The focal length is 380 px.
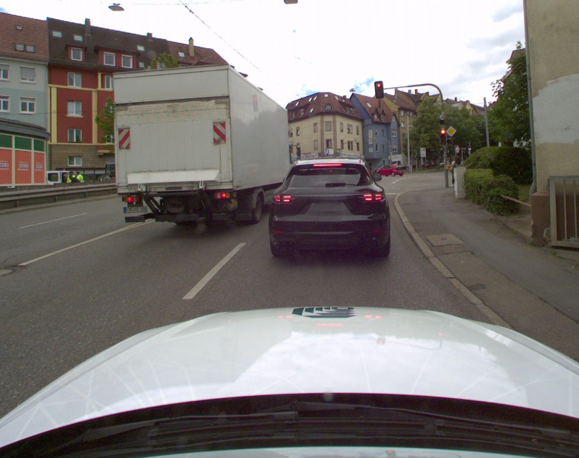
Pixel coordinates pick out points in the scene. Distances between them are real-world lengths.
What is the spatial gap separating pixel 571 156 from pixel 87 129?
50.4 m

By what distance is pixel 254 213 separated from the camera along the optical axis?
9673mm

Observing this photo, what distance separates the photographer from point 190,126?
7443 mm

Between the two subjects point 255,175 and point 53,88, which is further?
point 53,88

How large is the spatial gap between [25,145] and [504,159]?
70.6ft

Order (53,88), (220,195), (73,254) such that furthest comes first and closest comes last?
(53,88) → (220,195) → (73,254)

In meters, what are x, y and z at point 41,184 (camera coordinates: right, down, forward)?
(-12.18, -2.28, 19.58)

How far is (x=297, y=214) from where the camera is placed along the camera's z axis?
582 centimetres

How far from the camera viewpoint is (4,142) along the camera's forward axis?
17.0m

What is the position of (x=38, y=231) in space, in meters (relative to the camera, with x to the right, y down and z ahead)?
(-6.15, -0.02, 10.01)

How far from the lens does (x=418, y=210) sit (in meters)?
10.5

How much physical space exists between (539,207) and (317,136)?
212 feet

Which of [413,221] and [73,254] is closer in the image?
[73,254]

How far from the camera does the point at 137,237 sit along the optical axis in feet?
28.0

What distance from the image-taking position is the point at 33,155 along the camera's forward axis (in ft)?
61.6

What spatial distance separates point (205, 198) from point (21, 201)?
1131 centimetres

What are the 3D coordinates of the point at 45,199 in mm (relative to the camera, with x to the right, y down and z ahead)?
(-10292, -1379, 16931)

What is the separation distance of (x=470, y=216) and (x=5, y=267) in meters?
9.12

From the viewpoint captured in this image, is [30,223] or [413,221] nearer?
[413,221]

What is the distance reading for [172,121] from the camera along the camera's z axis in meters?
7.49

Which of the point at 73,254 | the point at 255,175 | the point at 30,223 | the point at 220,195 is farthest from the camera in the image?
the point at 30,223

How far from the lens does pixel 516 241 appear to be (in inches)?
247

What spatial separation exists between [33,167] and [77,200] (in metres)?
3.03
